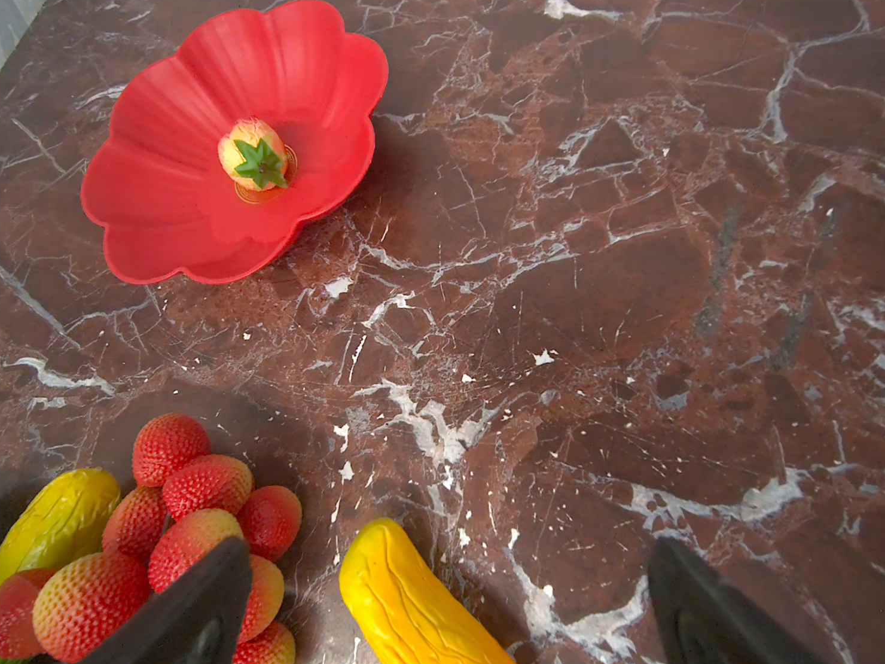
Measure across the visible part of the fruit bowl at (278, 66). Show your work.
Actual size ≈ 24.5 cm
Opposite edges: (104, 254), (361, 35)
Size in the image = √((361 - 104)² + (254 - 35)²) = 338 px
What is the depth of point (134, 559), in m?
0.202
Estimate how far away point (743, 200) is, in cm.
26.5
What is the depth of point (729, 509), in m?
0.213
